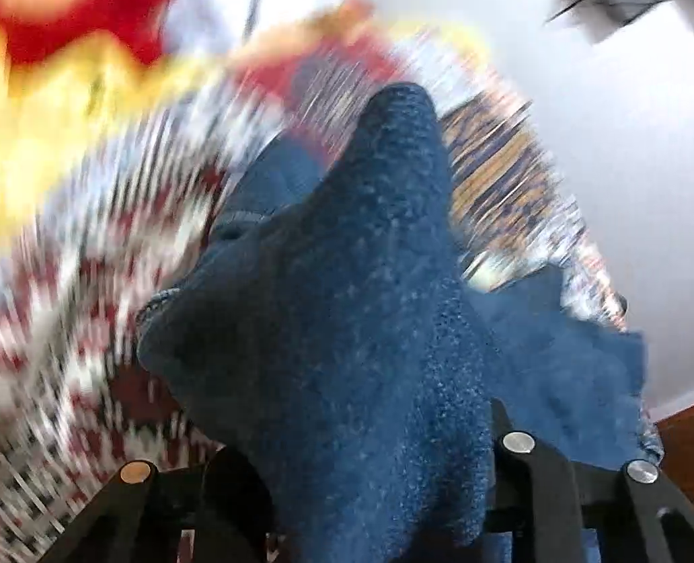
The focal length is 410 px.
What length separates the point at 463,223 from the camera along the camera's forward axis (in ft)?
1.327

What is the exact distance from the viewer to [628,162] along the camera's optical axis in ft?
3.787

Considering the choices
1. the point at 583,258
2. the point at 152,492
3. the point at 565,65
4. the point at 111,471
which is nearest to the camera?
the point at 152,492

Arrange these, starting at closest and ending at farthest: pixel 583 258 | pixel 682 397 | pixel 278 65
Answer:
1. pixel 278 65
2. pixel 583 258
3. pixel 682 397

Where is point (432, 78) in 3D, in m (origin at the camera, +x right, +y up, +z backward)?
(0.099, 0.242, -0.444)

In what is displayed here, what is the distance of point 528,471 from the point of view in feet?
0.217

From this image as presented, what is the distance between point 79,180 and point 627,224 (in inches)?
64.73

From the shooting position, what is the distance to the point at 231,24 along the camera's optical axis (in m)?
0.453

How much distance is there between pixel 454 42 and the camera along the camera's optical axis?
54.8 cm

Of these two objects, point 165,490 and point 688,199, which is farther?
point 688,199

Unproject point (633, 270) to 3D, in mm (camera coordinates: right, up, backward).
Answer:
(1156, 32, -1391)

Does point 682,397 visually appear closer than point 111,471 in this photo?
No

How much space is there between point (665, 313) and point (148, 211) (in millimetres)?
1979

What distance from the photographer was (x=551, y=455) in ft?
0.226

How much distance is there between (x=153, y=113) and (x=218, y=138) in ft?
0.132

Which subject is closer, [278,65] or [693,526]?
[693,526]

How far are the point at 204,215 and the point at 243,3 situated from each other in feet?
1.520

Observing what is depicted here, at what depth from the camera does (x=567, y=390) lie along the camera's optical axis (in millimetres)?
239

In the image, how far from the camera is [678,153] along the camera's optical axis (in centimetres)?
104.5

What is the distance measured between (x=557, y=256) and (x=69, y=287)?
547mm

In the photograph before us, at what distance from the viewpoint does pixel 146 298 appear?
0.583ft

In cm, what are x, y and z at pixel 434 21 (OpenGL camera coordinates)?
(26.2, 83.6, -111.7)

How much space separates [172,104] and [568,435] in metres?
0.309
